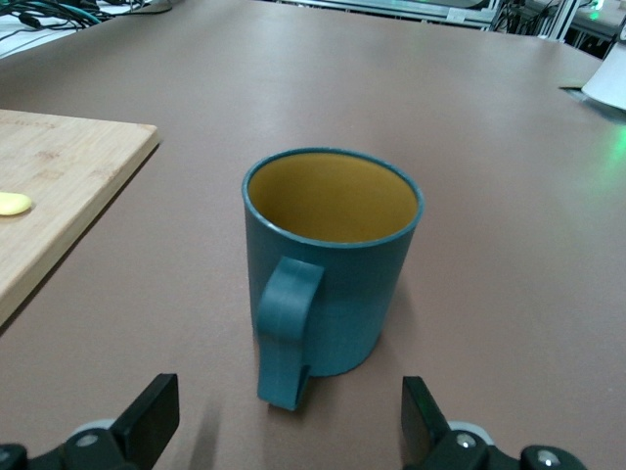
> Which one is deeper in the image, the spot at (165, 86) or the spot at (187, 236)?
The spot at (165, 86)
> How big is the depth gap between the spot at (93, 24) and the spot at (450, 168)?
0.369 metres
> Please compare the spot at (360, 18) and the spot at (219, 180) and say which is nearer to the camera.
The spot at (219, 180)
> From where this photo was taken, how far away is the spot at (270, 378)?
0.154 metres
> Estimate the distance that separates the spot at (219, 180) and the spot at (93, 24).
0.693 metres
